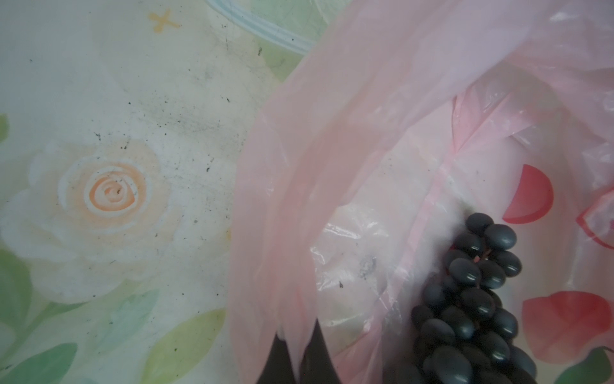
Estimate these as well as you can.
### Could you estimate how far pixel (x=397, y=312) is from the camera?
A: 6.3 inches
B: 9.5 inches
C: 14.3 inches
A

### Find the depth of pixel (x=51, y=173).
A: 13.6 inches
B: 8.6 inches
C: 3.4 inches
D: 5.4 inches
D

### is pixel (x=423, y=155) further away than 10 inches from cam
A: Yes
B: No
B

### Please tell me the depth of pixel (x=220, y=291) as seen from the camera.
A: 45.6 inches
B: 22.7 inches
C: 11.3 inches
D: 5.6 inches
D

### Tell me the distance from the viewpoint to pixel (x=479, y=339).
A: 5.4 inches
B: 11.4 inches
A

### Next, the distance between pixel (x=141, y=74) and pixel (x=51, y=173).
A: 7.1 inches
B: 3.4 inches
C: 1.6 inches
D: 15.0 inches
B

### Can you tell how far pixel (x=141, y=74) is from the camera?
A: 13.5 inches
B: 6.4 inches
B

